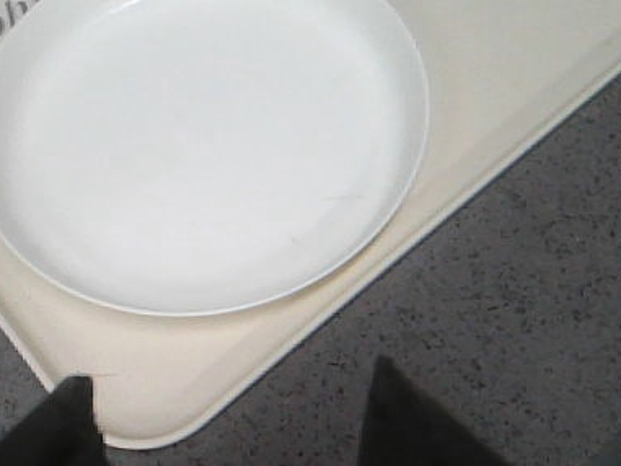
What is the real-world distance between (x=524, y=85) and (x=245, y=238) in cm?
13.5

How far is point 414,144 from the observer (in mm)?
319

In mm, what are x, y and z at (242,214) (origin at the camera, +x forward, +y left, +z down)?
(317, 27, -7)

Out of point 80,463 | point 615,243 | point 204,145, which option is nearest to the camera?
point 80,463

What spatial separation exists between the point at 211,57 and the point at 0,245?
0.123 metres

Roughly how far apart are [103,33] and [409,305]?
0.187m

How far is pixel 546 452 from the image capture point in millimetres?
274

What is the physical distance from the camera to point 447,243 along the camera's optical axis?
1.022 ft

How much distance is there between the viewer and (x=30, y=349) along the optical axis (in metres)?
0.284

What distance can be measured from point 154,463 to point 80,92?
0.168 m

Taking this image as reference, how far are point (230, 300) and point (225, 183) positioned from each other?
0.178 feet

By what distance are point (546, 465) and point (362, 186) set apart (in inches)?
4.77

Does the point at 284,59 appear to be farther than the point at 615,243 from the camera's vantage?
Yes

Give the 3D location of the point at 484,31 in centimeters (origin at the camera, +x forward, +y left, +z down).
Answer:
(36.0, -7.5, -8.7)

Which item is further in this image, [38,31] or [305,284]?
[38,31]

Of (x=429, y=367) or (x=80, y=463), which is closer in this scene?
(x=80, y=463)

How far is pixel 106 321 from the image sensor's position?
29.7cm

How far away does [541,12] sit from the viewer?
364 millimetres

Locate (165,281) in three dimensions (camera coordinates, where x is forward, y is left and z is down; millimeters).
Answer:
(303, 56, 18)

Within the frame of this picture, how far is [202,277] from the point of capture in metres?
0.304

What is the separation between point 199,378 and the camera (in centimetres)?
28.6

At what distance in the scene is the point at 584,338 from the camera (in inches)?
11.54

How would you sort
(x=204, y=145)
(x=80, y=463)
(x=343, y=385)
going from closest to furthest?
(x=80, y=463)
(x=343, y=385)
(x=204, y=145)
